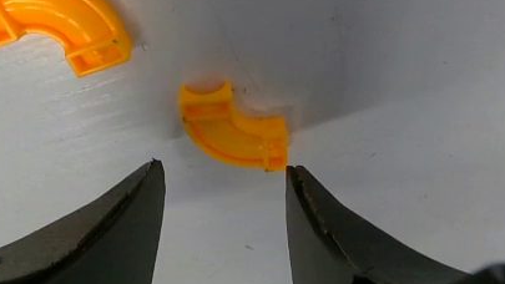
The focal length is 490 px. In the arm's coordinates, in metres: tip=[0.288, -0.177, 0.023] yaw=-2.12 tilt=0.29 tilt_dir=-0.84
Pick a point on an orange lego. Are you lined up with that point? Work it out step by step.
Orange lego: pixel (236, 130)
Going straight down, the gripper lands at: (222, 153)
Offset right in the image: about 0.005 m
Offset up in the image: about 0.007 m
Image right, in the arm's axes = (cos(yaw), sin(yaw)) = (cos(-2.12), sin(-2.12)) = (-0.522, -0.853)
Image up, in the arm's axes = (-sin(yaw), cos(yaw)) = (0.853, -0.522)
Move = offset right * image right + offset up * image up = 0.005 * (-0.522, -0.853) + 0.007 * (0.853, -0.522) = (0.003, -0.008) m
New position = tip + move = (0.288, -0.177) + (0.003, -0.008) = (0.291, -0.185) m
Distance to move = sqrt(0.003^2 + (-0.008)^2) = 0.009 m
Lined up (within 0.02 m)? 0.009 < 0.02, so yes
